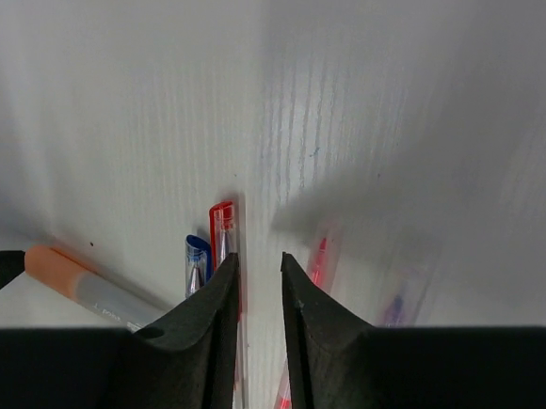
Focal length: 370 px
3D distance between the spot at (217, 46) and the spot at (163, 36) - 0.027 meters
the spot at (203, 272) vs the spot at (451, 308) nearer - the spot at (451, 308)
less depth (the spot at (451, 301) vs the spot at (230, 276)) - the spot at (230, 276)
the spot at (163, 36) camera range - 0.152 meters
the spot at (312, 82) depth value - 0.134 meters
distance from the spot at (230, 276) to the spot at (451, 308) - 0.088 meters
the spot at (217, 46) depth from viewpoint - 0.144 meters
